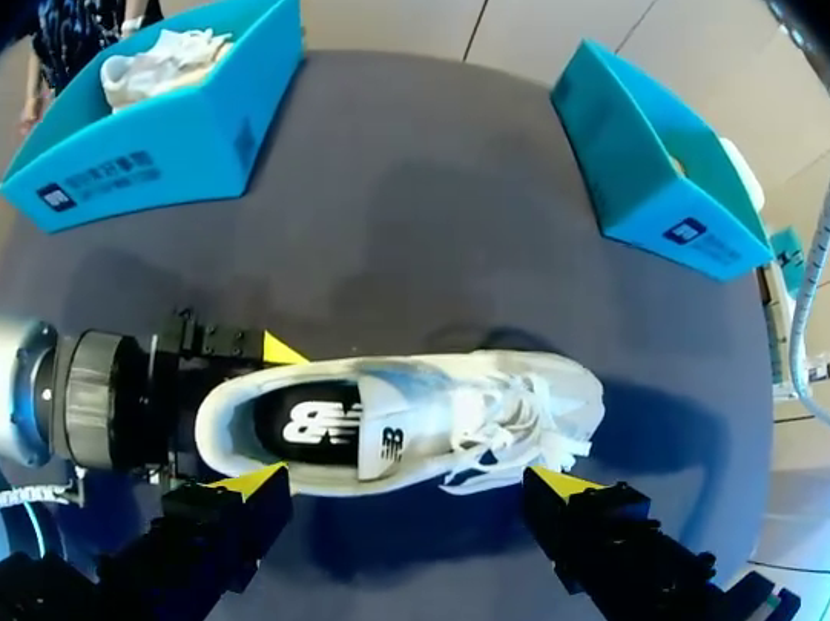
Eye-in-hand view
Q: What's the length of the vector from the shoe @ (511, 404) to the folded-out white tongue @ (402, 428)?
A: 0.070 meters
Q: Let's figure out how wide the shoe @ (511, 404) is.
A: 0.067 meters
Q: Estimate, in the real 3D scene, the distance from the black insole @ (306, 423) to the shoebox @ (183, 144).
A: 0.255 meters
